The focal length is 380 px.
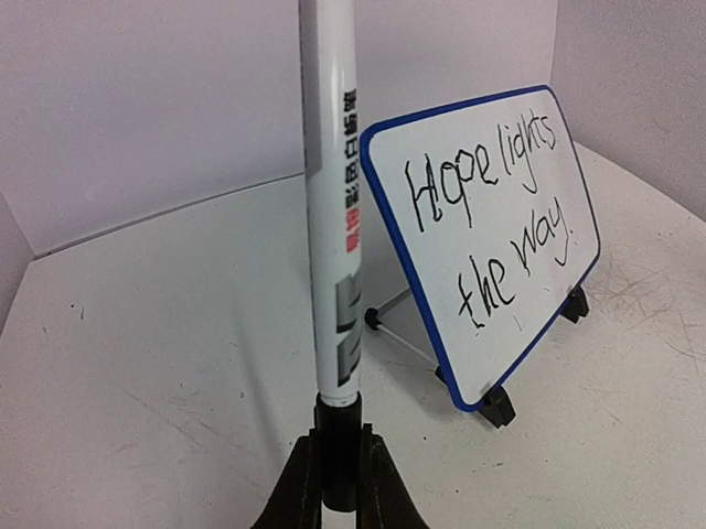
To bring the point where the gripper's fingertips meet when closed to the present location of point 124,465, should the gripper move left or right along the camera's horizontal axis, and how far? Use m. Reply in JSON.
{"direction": "left", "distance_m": 0.183}

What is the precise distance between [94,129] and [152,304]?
319 mm

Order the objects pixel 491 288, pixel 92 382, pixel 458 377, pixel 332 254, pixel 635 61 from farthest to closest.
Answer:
pixel 635 61 → pixel 92 382 → pixel 491 288 → pixel 458 377 → pixel 332 254

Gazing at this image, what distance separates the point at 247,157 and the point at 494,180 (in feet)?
1.487

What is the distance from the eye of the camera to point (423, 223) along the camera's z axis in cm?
23.1

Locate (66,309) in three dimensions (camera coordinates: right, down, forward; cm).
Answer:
(-35.8, 6.6, 39.2)

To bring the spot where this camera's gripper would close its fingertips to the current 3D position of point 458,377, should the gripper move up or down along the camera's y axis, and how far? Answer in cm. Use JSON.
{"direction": "down", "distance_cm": 2.9}

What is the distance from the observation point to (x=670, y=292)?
343mm

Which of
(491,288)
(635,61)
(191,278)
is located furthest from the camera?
(635,61)

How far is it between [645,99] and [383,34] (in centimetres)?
52.8

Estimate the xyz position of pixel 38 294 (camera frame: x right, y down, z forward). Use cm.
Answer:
(-43.8, 5.3, 41.4)

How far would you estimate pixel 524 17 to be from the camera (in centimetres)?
61.4

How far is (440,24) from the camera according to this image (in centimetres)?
57.9

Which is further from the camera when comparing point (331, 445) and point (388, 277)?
point (388, 277)

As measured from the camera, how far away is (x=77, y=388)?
30.2 centimetres

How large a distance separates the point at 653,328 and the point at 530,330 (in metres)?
0.182

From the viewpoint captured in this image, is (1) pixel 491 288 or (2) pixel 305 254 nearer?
(1) pixel 491 288

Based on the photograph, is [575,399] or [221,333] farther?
[221,333]

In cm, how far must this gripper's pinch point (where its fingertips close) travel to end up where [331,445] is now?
1.5

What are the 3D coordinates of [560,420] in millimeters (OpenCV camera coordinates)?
(180, 134, 255)

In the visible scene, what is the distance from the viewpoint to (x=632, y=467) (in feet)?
0.677

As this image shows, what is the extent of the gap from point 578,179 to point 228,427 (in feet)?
1.416

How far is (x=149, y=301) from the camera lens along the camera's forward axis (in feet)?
1.307

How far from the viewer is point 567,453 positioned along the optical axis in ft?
0.760

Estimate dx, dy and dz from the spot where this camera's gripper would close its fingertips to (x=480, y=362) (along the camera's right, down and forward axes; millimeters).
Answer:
(98, 23, 158)

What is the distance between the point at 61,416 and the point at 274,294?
0.264 metres

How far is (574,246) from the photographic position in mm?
340
